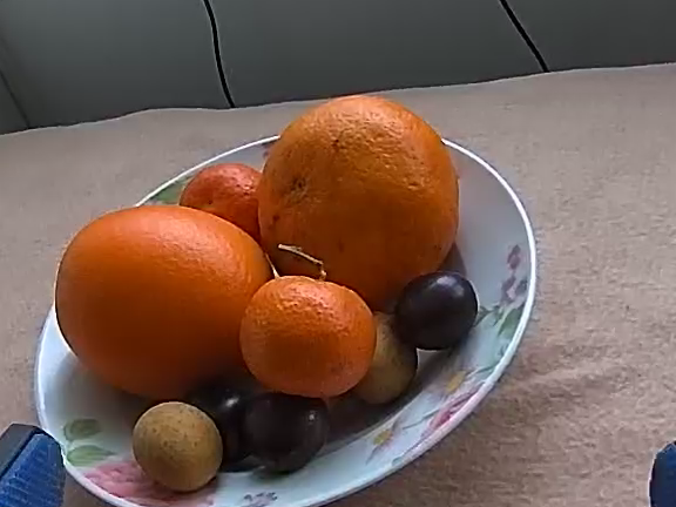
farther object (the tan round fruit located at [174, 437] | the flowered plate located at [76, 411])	the flowered plate
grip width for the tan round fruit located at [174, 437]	2.6 centimeters
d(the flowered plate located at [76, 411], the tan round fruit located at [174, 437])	6.1 centimeters
